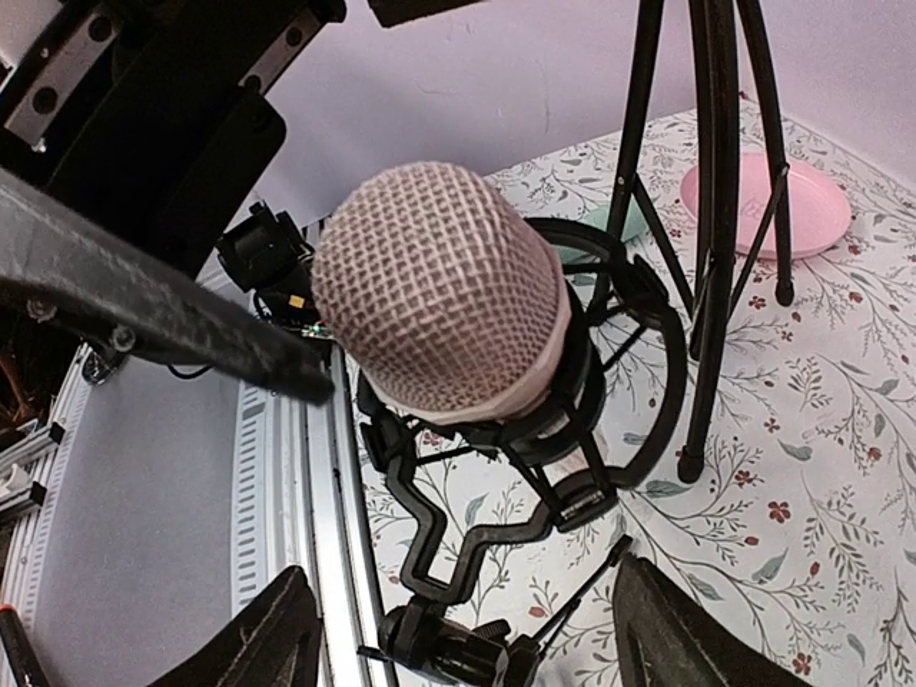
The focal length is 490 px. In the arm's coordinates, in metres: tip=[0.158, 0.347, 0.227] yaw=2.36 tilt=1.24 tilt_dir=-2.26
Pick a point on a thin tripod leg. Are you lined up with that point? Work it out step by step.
Thin tripod leg: at (765, 67)
Spot straight below the gripper: (569, 673)
Error right in the picture ~ 0.186 m
Error up in the picture ~ 0.223 m
Picture right, in the arm's axes = (cos(yaw), sin(yaw)) = (cos(2.36), sin(2.36)) = (-0.710, 0.704)
Picture up, in the arm's axes = (-sin(yaw), cos(yaw)) = (-0.704, -0.710)
Move = error right * picture right + error up * picture up = 0.186 * (-0.710, 0.704) + 0.223 * (-0.704, -0.710) = (-0.289, -0.027) m
Goal = tip + move = (0.158, 0.347) + (-0.289, -0.027) = (-0.131, 0.320) m
Distance to move = sqrt((-0.289)**2 + (-0.027)**2) = 0.290 m
Lined up (within 0.02 m)? 0.290 >= 0.02, so no
